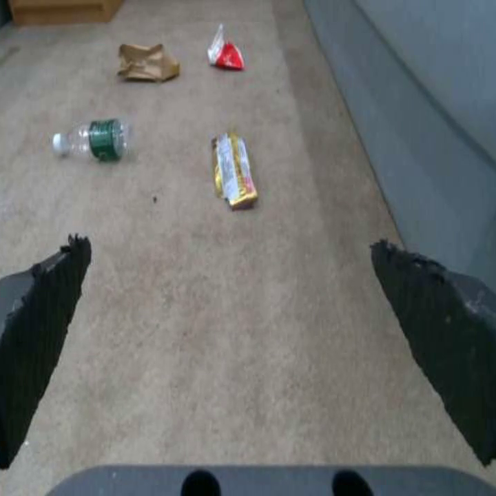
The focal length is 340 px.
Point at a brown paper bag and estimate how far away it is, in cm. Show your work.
Position in the image: (147, 62)
Edges: (120, 63), (178, 63)
Apparent span = 178 - 120 = 58 px
Actual span ≈ 17.0 cm
Depth = focal length × actual span / apparent span = 340 × 17.0 / 58 = 99.7 cm
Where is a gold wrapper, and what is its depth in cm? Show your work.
Position in the image: (234, 169)
Edges: (213, 175), (250, 166)
Apparent span = √((250 - 213)² + (175 - 166)²) = 38 px
Actual span ≈ 7.4 cm
Depth = focal length × actual span / apparent span = 340 × 7.4 / 38 = 66.2 cm
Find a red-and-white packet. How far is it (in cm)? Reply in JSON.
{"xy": [224, 54], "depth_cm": 101.3}
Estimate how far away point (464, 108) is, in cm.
36.9
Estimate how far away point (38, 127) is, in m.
0.85
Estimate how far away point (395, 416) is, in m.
0.39
